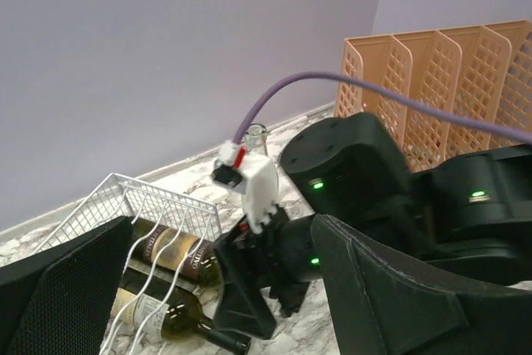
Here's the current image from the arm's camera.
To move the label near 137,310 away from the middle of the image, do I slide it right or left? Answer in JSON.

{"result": "left"}

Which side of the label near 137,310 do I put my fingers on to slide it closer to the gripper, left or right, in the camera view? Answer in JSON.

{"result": "left"}

